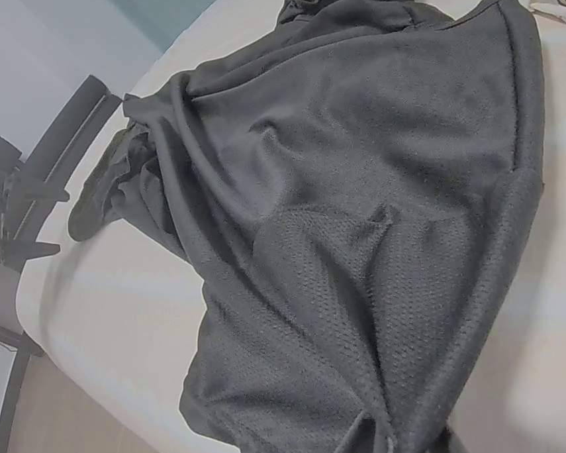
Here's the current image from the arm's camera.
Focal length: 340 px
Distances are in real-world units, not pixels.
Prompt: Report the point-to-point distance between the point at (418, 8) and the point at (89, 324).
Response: Just about 37.3 centimeters.

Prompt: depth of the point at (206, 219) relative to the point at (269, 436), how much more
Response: by 8.8 centimeters

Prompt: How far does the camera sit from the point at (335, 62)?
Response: That's 20.4 centimeters.

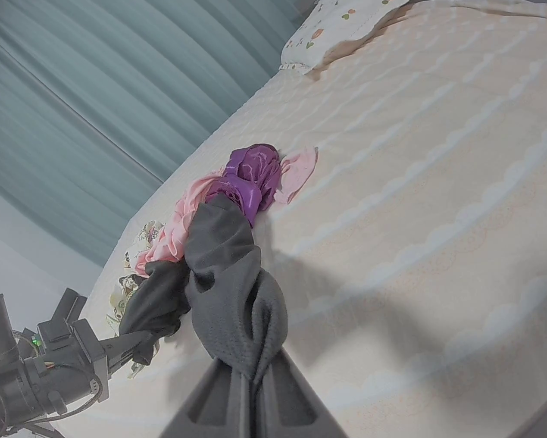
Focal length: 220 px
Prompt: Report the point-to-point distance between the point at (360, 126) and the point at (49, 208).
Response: Just about 291.6 centimeters.

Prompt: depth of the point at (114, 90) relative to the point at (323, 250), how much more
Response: by 101.8 centimeters

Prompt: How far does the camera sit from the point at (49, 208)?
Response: That's 171.3 centimeters.

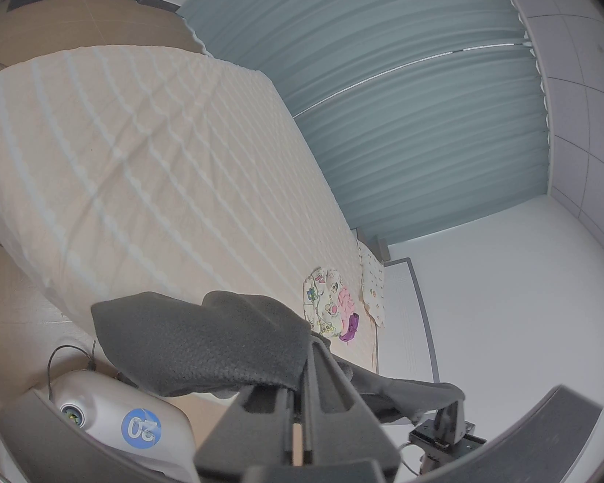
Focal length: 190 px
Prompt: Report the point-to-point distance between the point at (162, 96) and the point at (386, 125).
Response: Just about 165.1 centimeters.

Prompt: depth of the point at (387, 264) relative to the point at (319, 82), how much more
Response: by 65.2 centimeters

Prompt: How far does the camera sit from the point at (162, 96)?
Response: That's 30.9 centimeters.

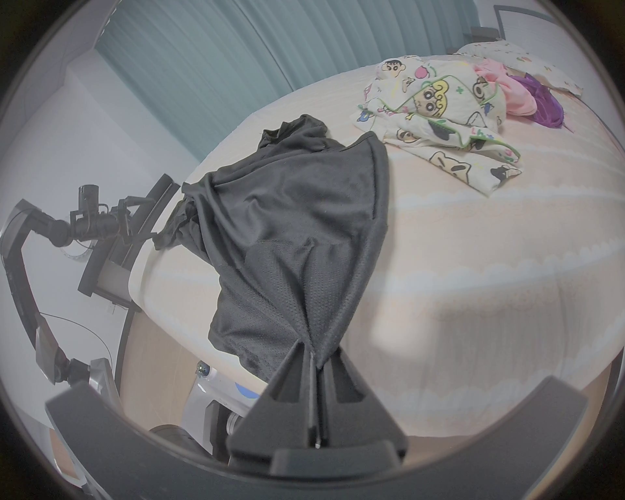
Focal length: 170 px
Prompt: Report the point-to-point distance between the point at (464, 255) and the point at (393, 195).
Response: Just about 8.3 centimeters.

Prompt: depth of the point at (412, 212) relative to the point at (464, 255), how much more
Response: by 3.5 centimeters

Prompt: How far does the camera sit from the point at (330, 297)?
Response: That's 9.9 centimeters.

